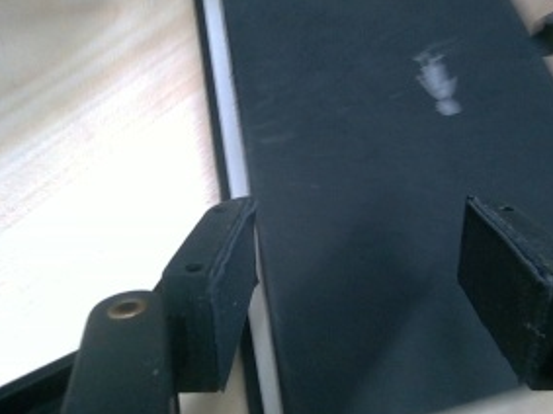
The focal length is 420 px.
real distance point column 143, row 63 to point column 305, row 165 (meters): 0.07
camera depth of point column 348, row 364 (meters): 0.11
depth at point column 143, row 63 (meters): 0.17
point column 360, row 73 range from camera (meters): 0.18
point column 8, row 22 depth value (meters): 0.16
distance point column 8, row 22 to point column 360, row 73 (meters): 0.13
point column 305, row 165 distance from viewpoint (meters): 0.15
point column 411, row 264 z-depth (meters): 0.14
